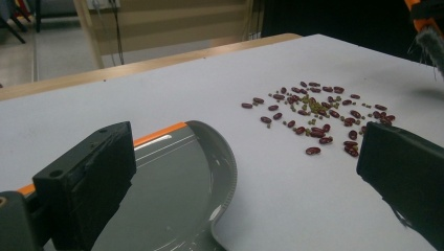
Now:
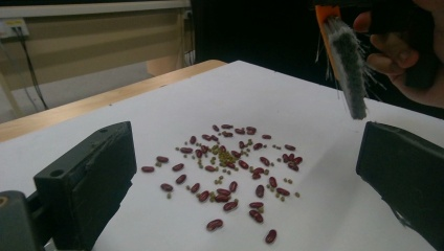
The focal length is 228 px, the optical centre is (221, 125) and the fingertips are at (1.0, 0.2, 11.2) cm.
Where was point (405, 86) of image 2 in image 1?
out of view
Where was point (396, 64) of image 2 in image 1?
out of view
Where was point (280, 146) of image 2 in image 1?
[370, 105]
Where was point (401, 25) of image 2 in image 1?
out of view
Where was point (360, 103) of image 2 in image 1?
out of view
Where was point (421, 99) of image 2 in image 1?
out of view
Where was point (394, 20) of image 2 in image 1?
out of view
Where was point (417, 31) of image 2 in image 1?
out of view
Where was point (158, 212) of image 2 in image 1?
[261, 136]
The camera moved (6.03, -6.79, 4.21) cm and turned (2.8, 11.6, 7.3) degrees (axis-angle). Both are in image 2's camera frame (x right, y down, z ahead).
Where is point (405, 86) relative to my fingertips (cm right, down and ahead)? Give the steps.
Same point in image 1: out of view, so can't triangulate
Estimated depth ≈ 23.7 cm
Right of the camera ≈ 19.3 cm
Down from the camera ≈ -4.1 cm
From the fingertips = (right, down, depth) - fingertips = (19.3, -4.1, 23.7) - (1.0, 0.2, 11.2) = (18.3, -4.3, 12.5) cm
Between the fingers? no
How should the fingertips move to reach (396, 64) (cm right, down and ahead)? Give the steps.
Same point in image 1: out of view, so can't triangulate
Estimated depth ≈ 23.2 cm
Right of the camera ≈ 18.0 cm
Down from the camera ≈ -6.3 cm
From the fingertips = (right, down, depth) - fingertips = (18.0, -6.3, 23.2) - (1.0, 0.2, 11.2) = (17.0, -6.5, 12.0) cm
Between the fingers? no
